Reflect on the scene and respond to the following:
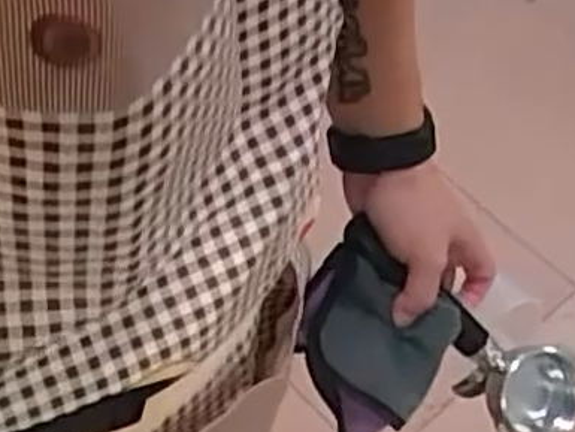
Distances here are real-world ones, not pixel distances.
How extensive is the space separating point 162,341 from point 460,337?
0.338 metres

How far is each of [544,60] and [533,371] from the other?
60.52 inches

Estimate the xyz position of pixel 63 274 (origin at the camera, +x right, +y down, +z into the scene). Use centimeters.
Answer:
(-7.7, 2.0, 32.2)

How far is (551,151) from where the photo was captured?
2.085 metres

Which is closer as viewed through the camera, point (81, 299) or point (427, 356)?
point (81, 299)

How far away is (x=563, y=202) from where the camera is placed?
201.1 cm

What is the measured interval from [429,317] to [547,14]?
5.458 feet

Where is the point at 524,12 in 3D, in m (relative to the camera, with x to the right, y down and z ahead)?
(0.515, -0.442, 2.138)

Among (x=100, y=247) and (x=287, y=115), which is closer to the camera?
(x=100, y=247)

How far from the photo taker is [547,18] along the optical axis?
2.166 m

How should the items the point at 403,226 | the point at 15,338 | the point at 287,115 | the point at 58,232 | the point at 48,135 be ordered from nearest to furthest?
the point at 48,135 < the point at 58,232 < the point at 15,338 < the point at 287,115 < the point at 403,226

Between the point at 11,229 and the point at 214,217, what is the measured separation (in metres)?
0.113

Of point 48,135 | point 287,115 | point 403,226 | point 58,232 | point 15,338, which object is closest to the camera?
point 48,135

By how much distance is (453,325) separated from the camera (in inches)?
25.98

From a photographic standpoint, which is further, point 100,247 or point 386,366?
point 386,366

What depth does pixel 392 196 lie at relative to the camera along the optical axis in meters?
0.632

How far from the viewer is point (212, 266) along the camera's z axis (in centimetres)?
39.3

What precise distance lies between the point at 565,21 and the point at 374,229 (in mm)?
1696

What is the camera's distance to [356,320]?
0.654 meters

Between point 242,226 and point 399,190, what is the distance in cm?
25.3

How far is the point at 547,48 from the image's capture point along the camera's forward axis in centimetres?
215.0

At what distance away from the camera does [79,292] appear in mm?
332

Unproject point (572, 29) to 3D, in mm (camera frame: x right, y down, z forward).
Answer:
(632, -415, 2194)
